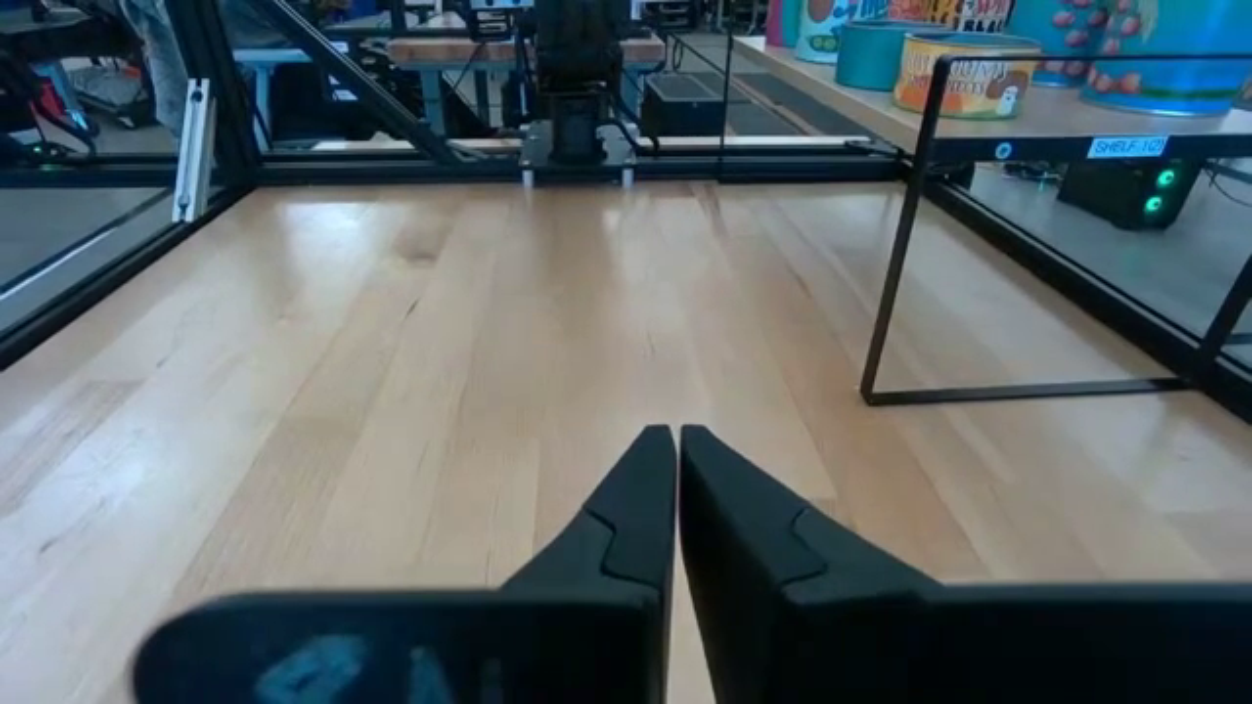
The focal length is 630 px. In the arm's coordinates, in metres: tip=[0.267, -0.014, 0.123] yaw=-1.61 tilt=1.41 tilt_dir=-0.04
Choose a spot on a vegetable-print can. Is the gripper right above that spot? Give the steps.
Vegetable-print can: at (1071, 36)
Going straight down, the gripper lands: below the picture
Error right in the picture ≈ 0.258 m
Error up in the picture ≈ 0.333 m
Picture right, in the arm's axes = (cos(yaw), sin(yaw)) = (cos(-1.61), sin(-1.61)) = (-0.039, -0.999)
Picture up, in the arm's axes = (-sin(yaw), cos(yaw)) = (0.999, -0.039)
Move = error right * picture right + error up * picture up = 0.258 * (-0.039, -0.999) + 0.333 * (0.999, -0.039) = (0.323, -0.271) m
Target = tip + move = (0.267, -0.014) + (0.323, -0.271) = (0.590, -0.285) m
Length of the move = sqrt(0.323^2 + (-0.271)^2) = 0.422 m
Lined up (within 0.02 m)? 0.422 >= 0.02, so no
